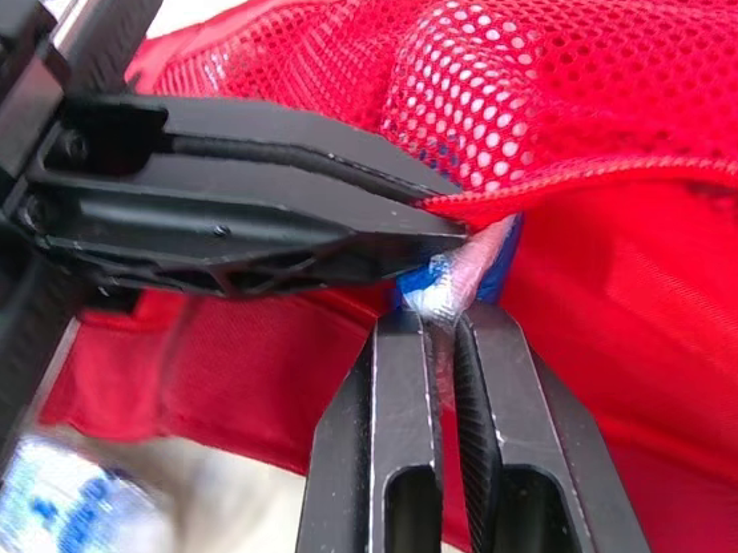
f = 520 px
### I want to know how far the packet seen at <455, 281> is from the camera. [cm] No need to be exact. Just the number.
9

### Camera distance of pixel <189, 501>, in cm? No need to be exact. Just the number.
17

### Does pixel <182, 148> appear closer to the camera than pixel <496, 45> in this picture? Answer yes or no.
Yes.

